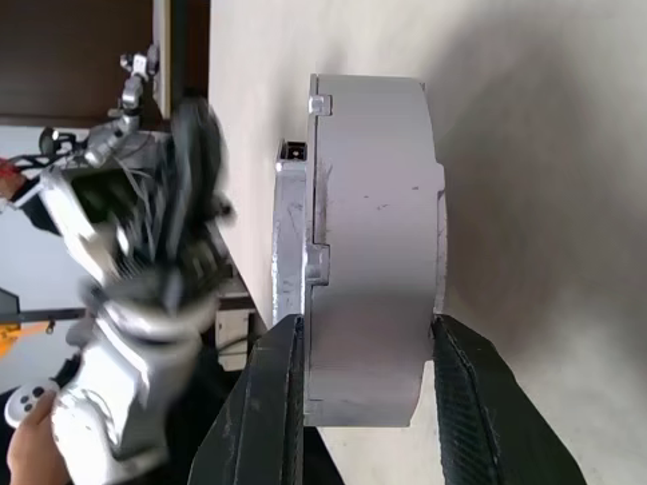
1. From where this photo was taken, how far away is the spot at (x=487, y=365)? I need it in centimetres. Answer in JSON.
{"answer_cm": 8.1}
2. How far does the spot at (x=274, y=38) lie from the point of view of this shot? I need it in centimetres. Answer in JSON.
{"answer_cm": 34.5}
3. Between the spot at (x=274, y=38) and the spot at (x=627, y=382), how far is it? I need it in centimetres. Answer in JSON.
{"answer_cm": 30.1}
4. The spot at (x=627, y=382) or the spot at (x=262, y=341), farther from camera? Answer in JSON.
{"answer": "spot at (x=627, y=382)"}
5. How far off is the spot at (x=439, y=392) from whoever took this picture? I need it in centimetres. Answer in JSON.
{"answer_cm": 9.0}
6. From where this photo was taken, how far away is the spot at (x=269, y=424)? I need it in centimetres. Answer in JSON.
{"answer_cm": 7.0}
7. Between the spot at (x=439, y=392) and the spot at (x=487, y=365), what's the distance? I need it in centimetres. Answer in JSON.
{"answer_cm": 1.3}
